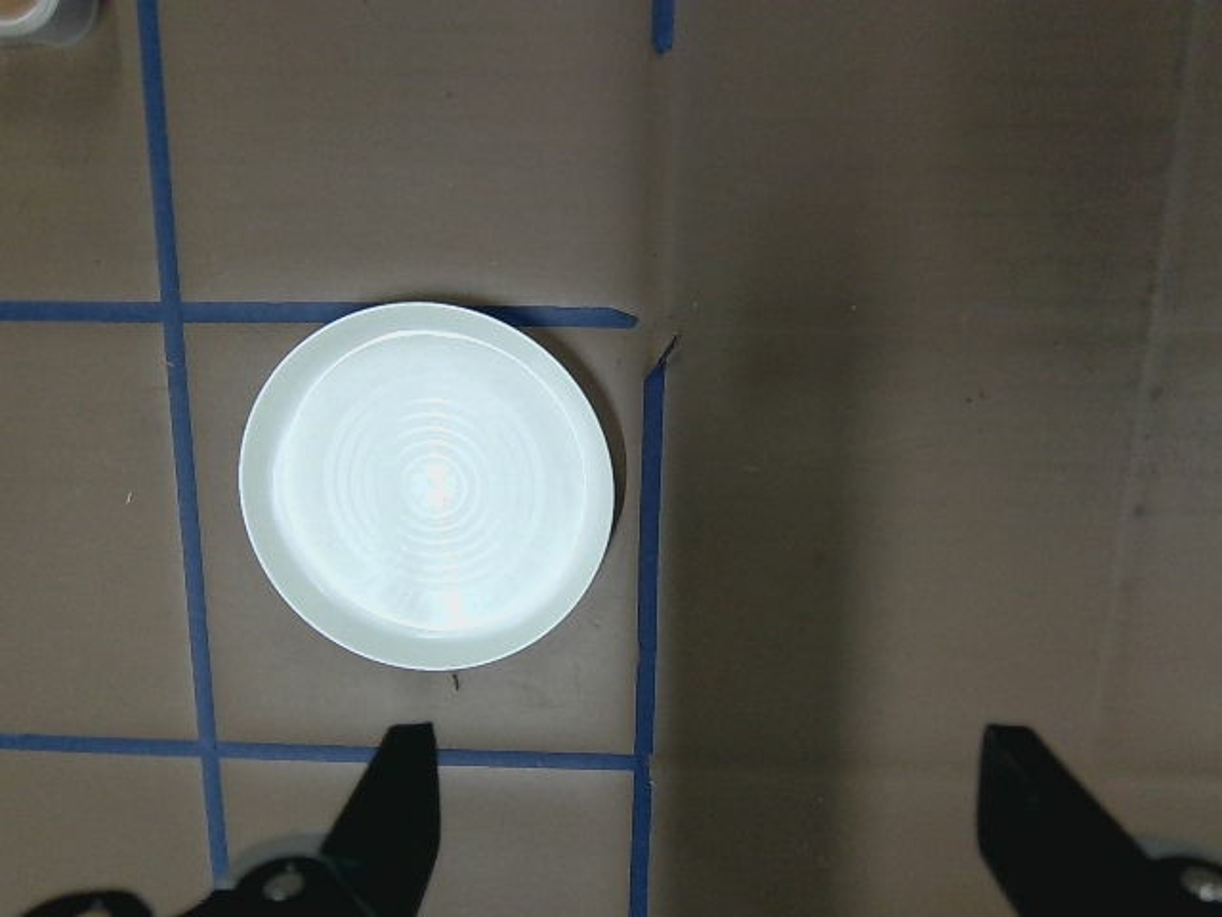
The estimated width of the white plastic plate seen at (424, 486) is 18.4 cm.
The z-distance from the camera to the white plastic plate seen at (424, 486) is 44.4 cm.
